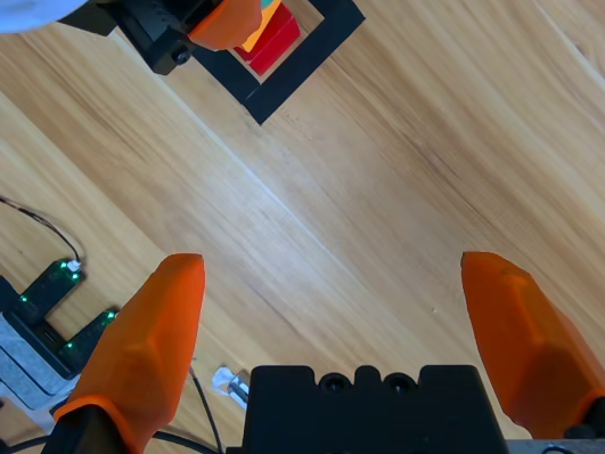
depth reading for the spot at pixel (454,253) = 0.32 m
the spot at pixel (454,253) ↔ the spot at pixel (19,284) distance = 0.34 m
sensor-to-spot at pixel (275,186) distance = 0.33 m
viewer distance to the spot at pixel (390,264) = 0.33 m
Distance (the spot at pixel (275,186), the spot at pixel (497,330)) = 0.23 m
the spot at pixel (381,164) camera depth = 0.32 m
